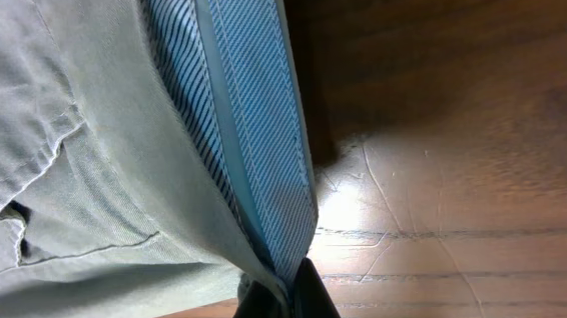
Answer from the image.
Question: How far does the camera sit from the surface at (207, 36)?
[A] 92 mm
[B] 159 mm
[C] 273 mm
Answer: [A]

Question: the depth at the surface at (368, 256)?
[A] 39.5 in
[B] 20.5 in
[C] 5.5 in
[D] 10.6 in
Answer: [C]

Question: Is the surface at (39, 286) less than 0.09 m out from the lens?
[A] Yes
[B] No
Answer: [B]

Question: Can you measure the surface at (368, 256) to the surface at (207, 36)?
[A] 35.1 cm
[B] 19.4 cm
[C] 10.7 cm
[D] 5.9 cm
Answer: [C]

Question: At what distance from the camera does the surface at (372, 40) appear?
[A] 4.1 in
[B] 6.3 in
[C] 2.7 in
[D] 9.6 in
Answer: [A]

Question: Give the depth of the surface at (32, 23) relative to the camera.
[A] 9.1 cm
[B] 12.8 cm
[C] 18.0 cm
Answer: [B]

